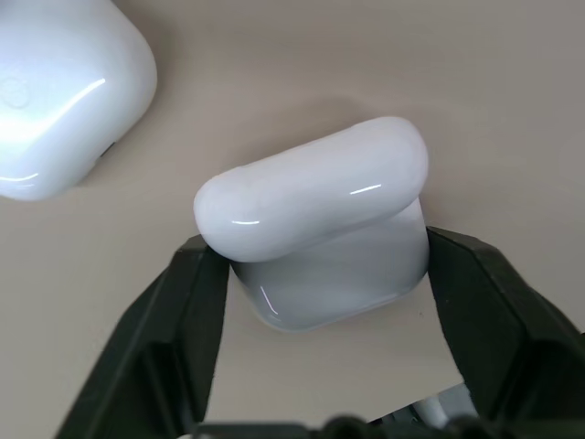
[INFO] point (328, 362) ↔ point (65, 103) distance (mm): 86
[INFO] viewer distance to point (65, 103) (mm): 74
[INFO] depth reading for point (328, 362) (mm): 94
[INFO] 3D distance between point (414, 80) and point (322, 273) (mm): 50
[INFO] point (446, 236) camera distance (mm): 88
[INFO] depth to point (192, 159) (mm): 82
